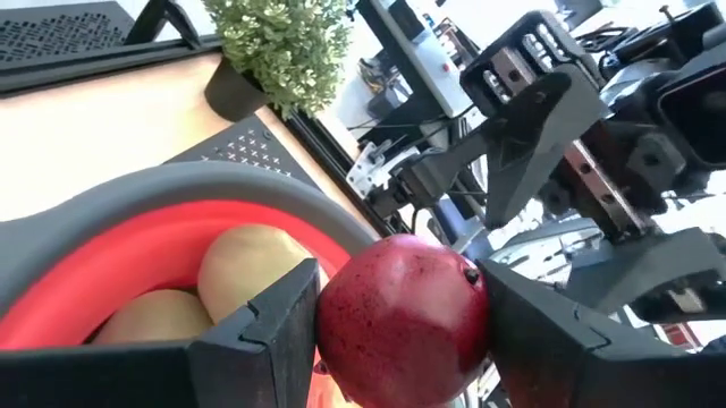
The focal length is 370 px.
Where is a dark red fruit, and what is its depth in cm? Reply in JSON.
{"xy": [404, 317], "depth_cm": 8.4}
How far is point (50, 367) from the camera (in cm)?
3.6
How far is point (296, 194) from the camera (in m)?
0.19
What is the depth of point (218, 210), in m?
0.16
